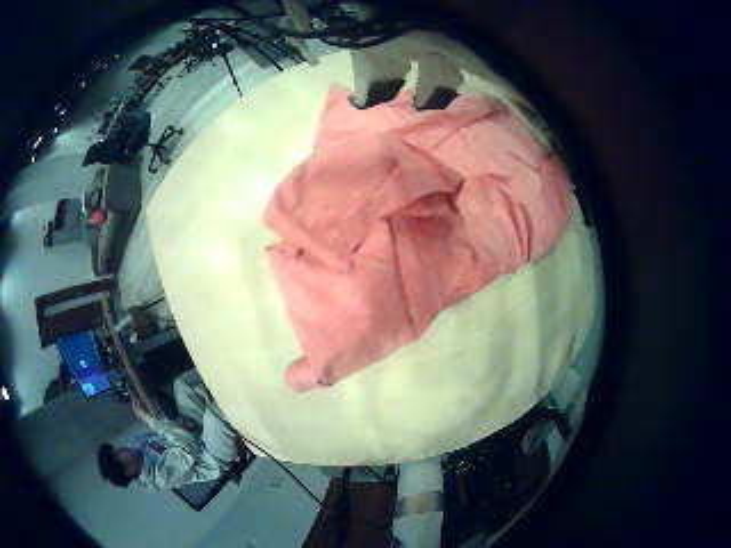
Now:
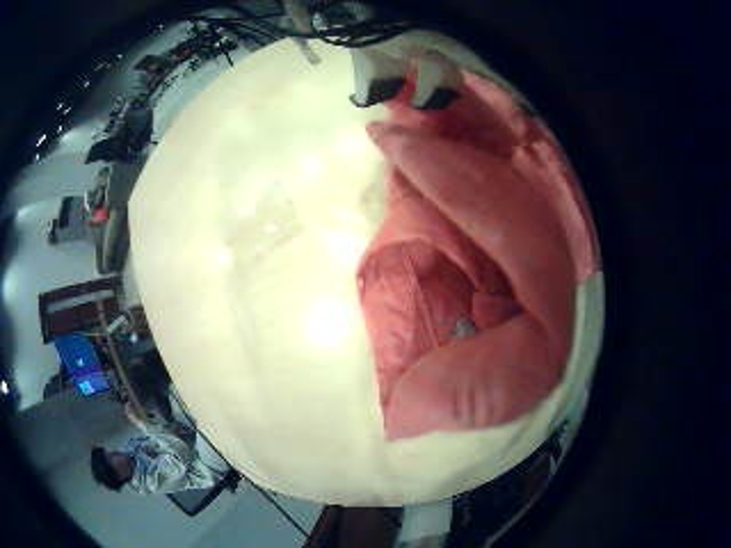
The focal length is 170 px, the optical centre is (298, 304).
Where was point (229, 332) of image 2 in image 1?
[259, 312]
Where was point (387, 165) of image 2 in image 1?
[362, 207]
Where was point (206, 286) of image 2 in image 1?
[241, 281]
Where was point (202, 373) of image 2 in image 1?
[229, 349]
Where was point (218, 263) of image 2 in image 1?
[251, 264]
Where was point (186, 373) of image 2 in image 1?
[212, 353]
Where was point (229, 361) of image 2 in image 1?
[257, 335]
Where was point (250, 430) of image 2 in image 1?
[268, 393]
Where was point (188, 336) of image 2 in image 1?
[219, 320]
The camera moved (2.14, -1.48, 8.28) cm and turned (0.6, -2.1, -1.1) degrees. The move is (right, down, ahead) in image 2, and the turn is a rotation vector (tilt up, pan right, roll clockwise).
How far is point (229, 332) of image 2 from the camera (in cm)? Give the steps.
Match in image 1: (259, 312)
Lens distortion: small
Without the rotation = (259, 312) rotated by (-0.6, 2.1, 1.1) degrees = (265, 313)
Parallax in x = 265 - 229 = 36 px
Pixels from centre = 265 - 298 = -33 px
Depth = (focal length · move right - pixels from centre · move ahead) / parallax = (170 · 2.14 - (-33) · 8.28) / 36 = (363.8 - (-273.24)) / 36 = 637.04 / 36 = 17.7 cm
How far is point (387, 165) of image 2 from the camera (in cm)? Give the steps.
Match in image 1: (362, 207)
Lens distortion: too large to triangulate
Depth by eye ≈ 8.1 cm
